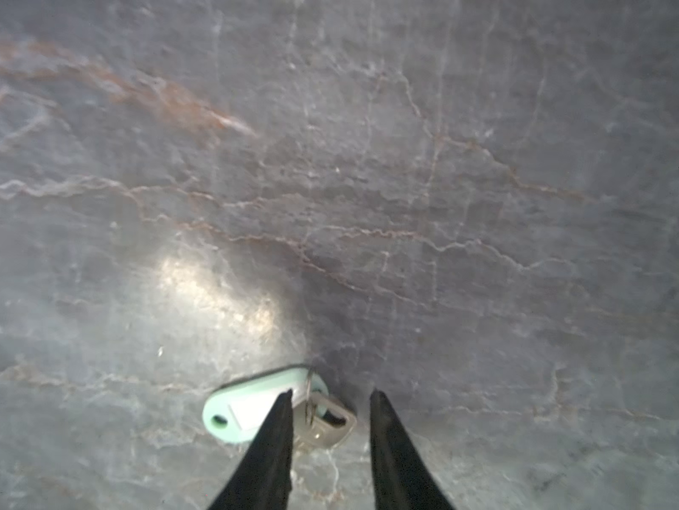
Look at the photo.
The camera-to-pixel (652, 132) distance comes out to 8.5 cm.
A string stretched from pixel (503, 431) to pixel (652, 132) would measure 10.1 cm.
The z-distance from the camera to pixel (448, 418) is 10.9 cm.
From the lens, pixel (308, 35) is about 8.0 cm away.
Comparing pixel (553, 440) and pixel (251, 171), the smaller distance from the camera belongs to pixel (251, 171).
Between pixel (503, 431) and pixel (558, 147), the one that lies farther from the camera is pixel (503, 431).
